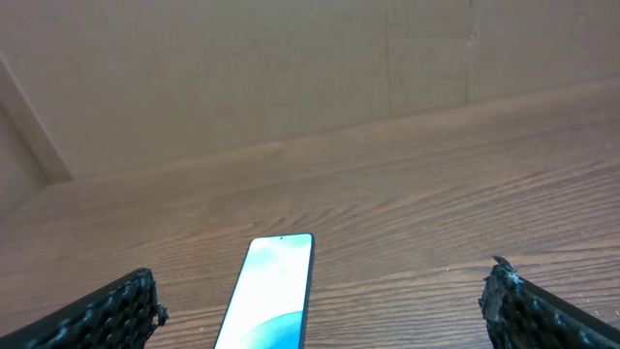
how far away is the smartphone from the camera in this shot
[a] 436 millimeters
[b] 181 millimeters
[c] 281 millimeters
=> c
